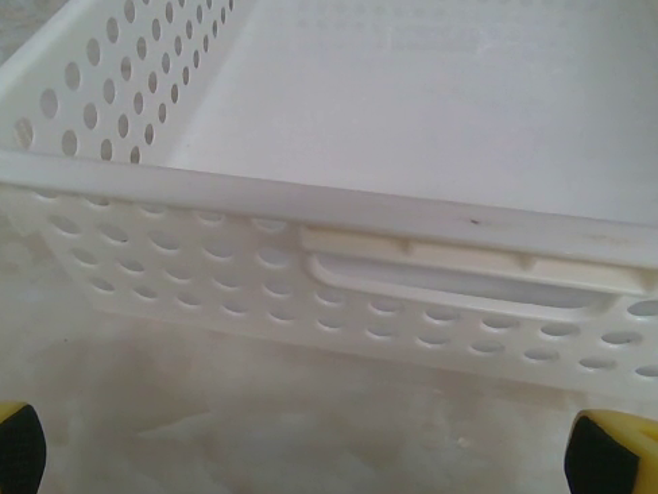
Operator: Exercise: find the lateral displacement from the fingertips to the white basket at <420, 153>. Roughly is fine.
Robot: Maybe 5 cm right.
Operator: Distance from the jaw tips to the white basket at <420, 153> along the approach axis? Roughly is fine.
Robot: Looks like 16 cm.
